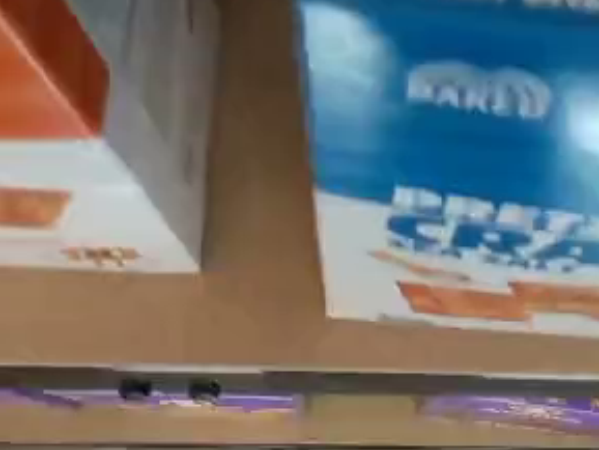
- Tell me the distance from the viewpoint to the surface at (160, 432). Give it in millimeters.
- About 976 millimeters.
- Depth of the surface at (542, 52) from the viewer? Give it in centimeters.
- It's roughly 13 centimeters from the lens.
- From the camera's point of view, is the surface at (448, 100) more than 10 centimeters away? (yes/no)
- yes
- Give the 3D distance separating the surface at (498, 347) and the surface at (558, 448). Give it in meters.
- Estimated: 0.69 meters.
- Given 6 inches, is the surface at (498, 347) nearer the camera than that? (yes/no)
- no
